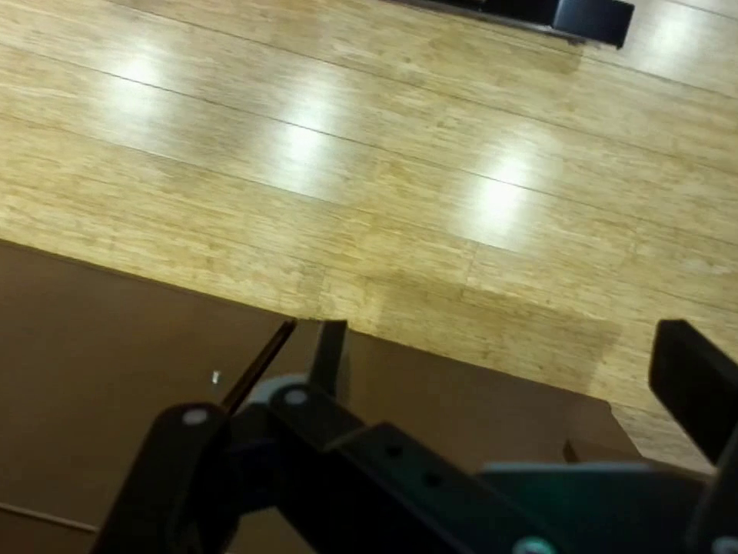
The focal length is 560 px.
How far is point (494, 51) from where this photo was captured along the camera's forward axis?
113.0 cm

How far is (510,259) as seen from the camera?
123.7 centimetres

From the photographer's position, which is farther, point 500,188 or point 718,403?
point 500,188

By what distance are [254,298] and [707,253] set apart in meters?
1.012

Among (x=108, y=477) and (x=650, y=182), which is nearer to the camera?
(x=108, y=477)

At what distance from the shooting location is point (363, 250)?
1.259m

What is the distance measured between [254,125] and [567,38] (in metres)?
0.660

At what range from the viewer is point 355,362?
3.713 ft

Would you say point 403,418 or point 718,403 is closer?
point 718,403

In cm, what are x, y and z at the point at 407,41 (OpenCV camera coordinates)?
(7.9, -47.5, 114.1)

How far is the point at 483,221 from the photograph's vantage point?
4.002 feet

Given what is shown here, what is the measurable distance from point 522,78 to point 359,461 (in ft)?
3.864

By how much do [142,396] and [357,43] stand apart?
2.578 ft

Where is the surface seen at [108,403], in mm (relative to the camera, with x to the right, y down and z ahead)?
(-350, 170, 773)

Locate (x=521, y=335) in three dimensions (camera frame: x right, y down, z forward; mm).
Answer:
(350, 133, 1277)

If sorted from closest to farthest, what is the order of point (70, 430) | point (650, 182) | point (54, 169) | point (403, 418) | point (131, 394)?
1. point (70, 430)
2. point (131, 394)
3. point (403, 418)
4. point (650, 182)
5. point (54, 169)

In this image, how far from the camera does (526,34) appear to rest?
44.01 inches

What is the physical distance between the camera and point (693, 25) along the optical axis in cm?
109.1

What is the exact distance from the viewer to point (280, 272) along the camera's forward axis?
128.9 cm

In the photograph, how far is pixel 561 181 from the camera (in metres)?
1.185

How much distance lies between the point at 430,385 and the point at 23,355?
2.254 ft

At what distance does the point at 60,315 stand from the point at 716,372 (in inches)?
42.51

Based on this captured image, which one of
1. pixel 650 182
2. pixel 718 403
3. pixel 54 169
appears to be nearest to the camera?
pixel 718 403
